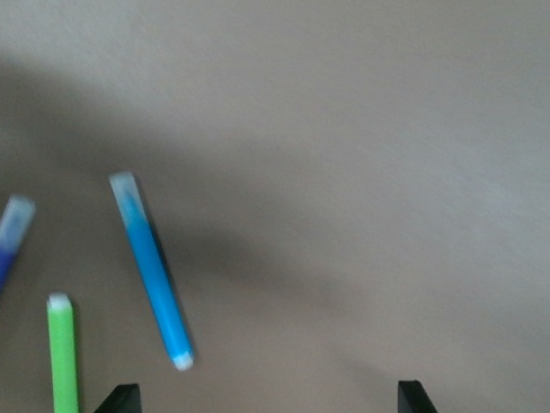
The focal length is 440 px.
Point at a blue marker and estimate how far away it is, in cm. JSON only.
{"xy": [152, 270], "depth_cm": 27.5}
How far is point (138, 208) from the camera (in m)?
0.278
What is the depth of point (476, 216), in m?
0.269
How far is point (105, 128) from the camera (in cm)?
28.0
